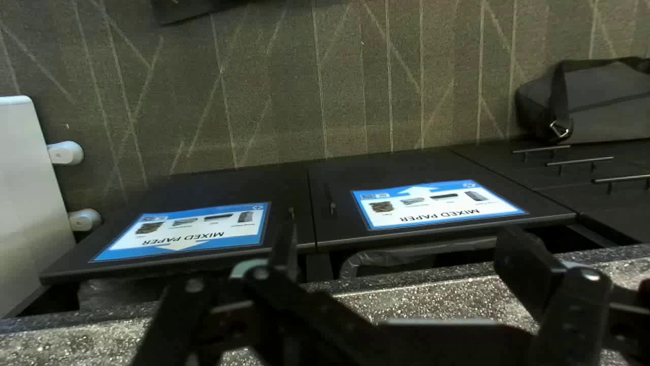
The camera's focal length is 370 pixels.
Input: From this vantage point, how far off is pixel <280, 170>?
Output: 1121 millimetres
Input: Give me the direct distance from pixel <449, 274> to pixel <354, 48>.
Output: 884 millimetres
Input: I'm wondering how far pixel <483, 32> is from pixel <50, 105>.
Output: 1362 millimetres
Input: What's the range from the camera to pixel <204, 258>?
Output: 612 millimetres
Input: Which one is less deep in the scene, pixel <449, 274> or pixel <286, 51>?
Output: pixel <449, 274>
